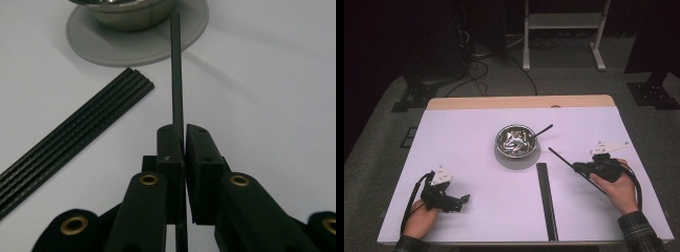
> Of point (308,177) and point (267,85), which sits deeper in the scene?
I think point (267,85).
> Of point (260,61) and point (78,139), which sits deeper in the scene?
I think point (260,61).
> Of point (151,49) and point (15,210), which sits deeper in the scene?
I think point (151,49).
